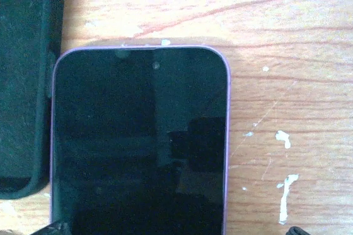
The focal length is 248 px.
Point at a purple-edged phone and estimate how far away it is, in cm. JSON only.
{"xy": [140, 170], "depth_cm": 9.9}
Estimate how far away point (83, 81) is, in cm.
10.2
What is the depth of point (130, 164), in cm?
10.0
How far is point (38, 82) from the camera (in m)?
0.105
